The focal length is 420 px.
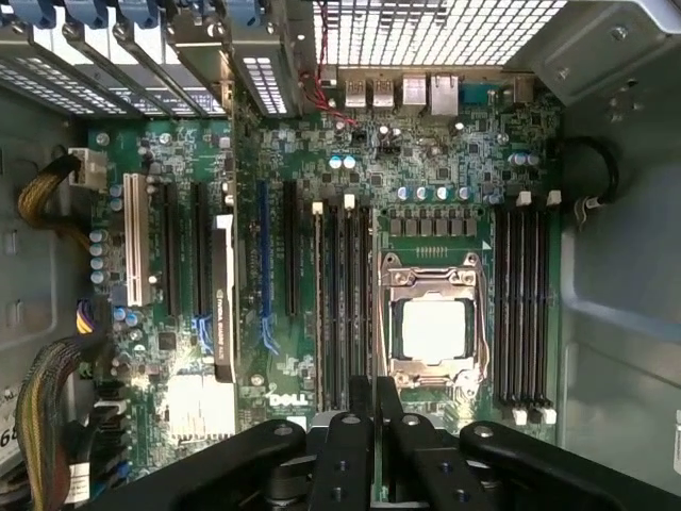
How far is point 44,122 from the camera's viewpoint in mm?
247

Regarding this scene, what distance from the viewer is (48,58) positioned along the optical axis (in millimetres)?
184

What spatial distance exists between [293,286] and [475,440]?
197mm

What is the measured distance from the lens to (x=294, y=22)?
187mm

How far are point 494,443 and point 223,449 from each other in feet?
0.200

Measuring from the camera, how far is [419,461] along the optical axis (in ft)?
0.282

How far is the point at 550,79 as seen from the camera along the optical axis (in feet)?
0.753

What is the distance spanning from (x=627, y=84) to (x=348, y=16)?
0.137 metres

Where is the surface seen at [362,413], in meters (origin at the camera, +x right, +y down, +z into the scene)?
(0.006, 0.043, 0.116)

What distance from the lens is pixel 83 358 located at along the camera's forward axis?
21.8 centimetres

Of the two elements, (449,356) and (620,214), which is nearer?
(620,214)

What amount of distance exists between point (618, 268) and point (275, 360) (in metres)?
0.221

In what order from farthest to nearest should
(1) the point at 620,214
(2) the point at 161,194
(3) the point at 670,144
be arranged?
(2) the point at 161,194, (1) the point at 620,214, (3) the point at 670,144

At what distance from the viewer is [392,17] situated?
19.1cm

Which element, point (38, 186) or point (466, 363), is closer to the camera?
point (38, 186)

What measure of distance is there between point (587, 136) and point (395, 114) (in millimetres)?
120

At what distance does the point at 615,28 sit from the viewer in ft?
0.550

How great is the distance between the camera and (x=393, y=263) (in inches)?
11.28

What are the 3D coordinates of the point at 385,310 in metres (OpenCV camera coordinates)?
(0.031, 0.034, 0.286)

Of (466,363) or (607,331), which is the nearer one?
(607,331)

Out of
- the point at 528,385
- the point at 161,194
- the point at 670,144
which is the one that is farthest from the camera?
the point at 528,385

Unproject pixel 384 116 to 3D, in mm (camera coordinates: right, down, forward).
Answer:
(30, -97, 282)

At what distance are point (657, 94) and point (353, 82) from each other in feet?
0.527
